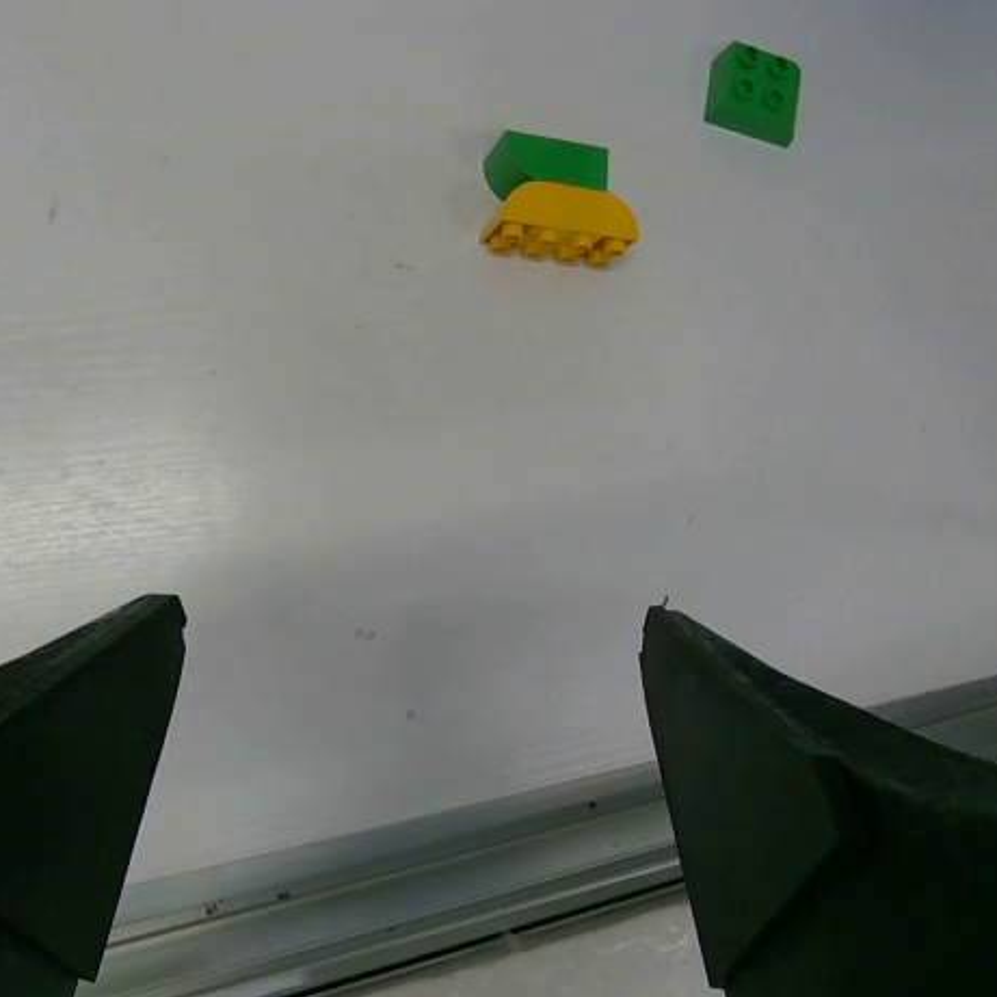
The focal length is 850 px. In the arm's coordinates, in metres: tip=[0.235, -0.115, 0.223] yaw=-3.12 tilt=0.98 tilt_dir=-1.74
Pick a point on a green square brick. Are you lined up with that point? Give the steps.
Green square brick: at (755, 85)
Going straight down, the gripper lands at: (290, 598)
Gap right in the picture ≈ 0.209 m
Gap up in the picture ≈ 0.243 m
Picture right, in the arm's axes = (cos(yaw), sin(yaw)) = (cos(-3.12), sin(-3.12)) = (-1.000, -0.022)
Picture up, in the arm's axes = (-sin(yaw), cos(yaw)) = (0.022, -1.000)
Move = gap right * picture right + gap up * picture up = 0.209 * (-1.000, -0.022) + 0.243 * (0.022, -1.000) = (-0.204, -0.248) m
New position = tip + move = (0.235, -0.115) + (-0.204, -0.248) = (0.031, -0.363) m
Distance to move = sqrt((-0.204)^2 + (-0.248)^2) = 0.321 m
Lined up (within 0.02 m)? 0.321 >= 0.02, so no
